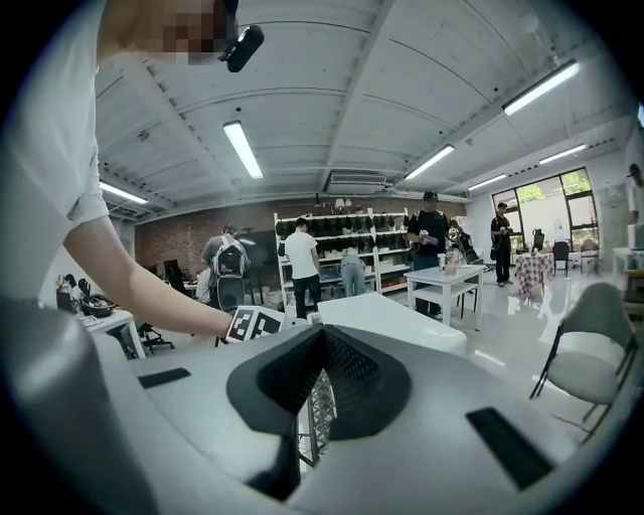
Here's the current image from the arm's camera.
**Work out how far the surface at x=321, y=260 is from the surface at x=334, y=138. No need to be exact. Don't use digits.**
Two hundred twenty-four centimetres

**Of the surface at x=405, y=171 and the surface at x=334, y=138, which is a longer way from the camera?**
The surface at x=405, y=171

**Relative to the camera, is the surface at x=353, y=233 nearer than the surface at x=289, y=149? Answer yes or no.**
No

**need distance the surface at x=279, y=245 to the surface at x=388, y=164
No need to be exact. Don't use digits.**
Three hundred eight centimetres

